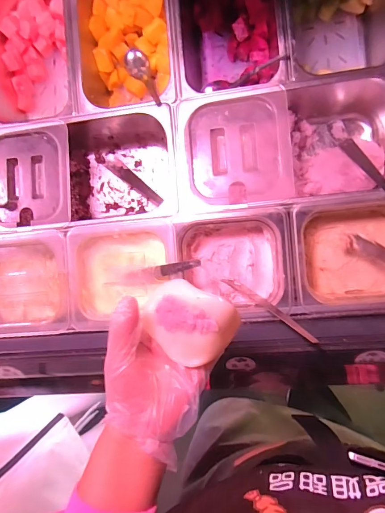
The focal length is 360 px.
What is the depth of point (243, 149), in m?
0.514
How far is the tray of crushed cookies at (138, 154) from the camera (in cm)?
60.3
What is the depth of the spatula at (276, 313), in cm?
50.0
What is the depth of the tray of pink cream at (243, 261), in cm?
55.0
